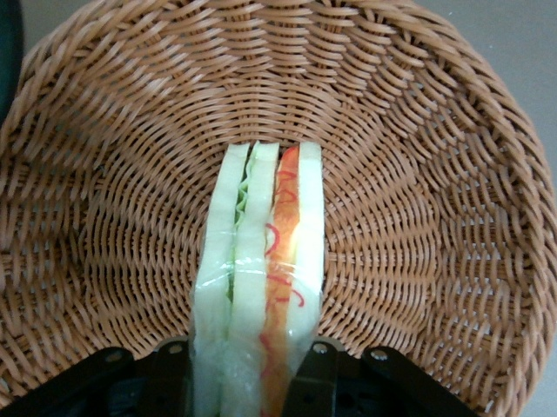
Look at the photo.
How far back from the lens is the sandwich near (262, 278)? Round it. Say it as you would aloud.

twelve centimetres

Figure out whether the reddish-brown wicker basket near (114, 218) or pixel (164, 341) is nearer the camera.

pixel (164, 341)

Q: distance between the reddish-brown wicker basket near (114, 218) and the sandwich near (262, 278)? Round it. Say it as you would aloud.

twelve centimetres

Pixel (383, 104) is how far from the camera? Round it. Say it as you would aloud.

nineteen centimetres

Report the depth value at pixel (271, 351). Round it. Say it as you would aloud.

twelve centimetres

